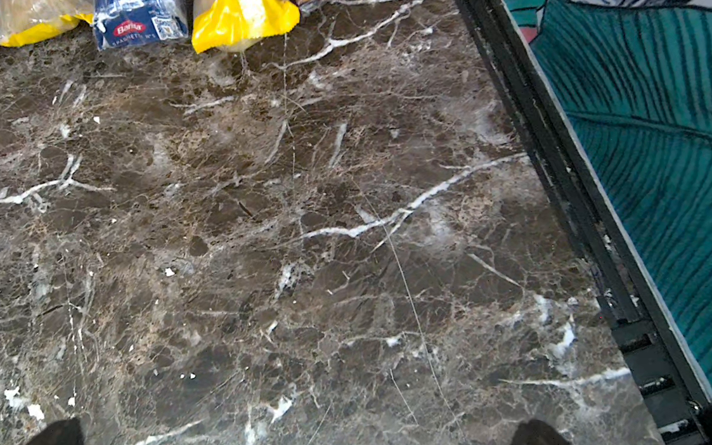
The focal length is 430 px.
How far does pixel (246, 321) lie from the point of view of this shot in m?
0.333

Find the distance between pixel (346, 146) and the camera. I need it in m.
0.375

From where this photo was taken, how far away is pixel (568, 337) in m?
0.349

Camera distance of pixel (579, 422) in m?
0.335

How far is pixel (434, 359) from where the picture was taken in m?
0.338

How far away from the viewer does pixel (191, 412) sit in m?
0.313

